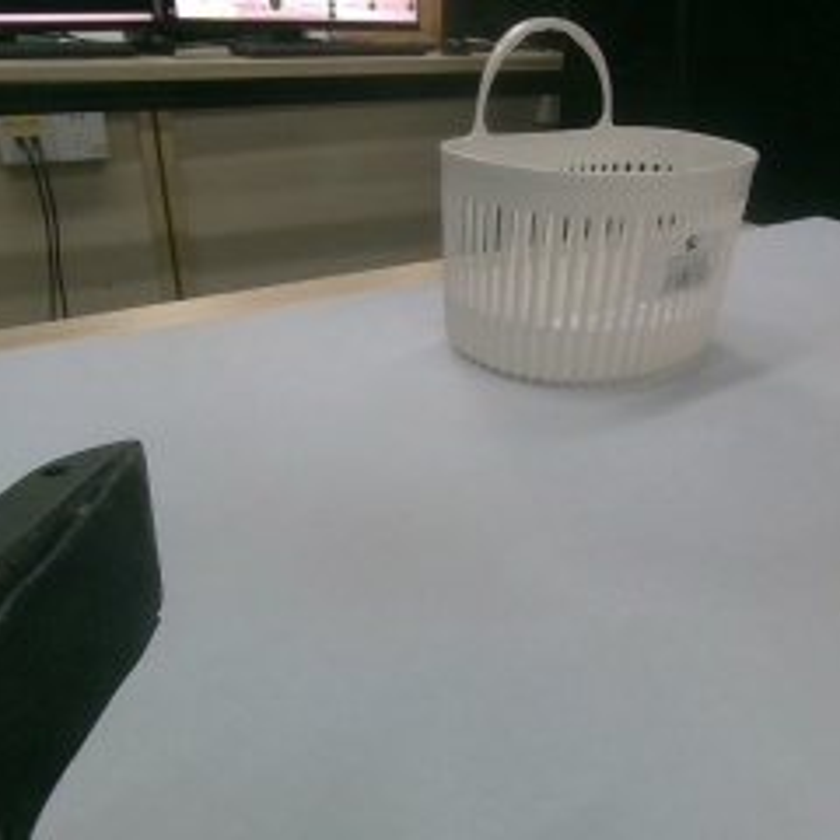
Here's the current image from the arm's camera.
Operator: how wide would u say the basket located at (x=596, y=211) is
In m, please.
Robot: Roughly 0.138 metres.
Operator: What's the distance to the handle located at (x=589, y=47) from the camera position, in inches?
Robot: It's about 15.5 inches away.
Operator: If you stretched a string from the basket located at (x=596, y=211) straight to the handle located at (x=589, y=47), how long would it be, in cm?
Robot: My estimate is 13.5 centimetres.
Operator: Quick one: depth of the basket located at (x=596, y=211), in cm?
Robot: Depth: 31.6 centimetres.
